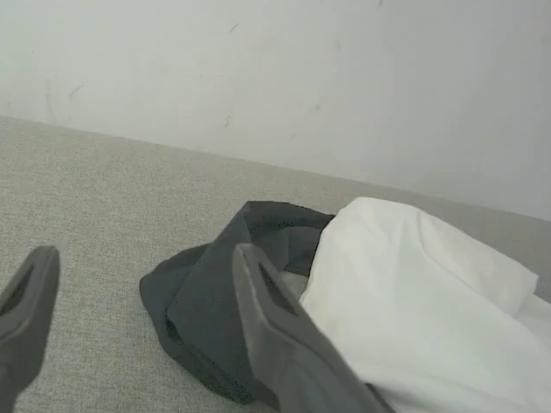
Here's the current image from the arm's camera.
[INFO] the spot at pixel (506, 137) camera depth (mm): 765
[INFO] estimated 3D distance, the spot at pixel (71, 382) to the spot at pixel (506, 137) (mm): 750
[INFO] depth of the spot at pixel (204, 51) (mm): 551
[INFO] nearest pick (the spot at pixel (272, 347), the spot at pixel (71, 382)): spot at pixel (272, 347)
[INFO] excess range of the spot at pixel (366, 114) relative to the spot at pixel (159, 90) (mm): 109
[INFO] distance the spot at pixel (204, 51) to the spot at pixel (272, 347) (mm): 528
